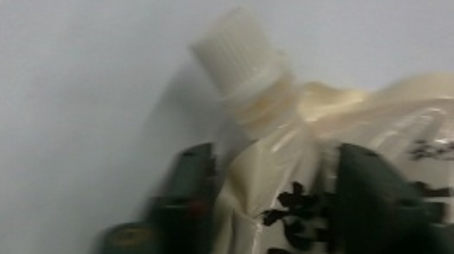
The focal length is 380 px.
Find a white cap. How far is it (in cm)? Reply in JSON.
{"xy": [242, 63], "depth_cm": 8.6}
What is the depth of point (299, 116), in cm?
9.2
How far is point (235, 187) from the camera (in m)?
0.087
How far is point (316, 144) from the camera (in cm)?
9.1
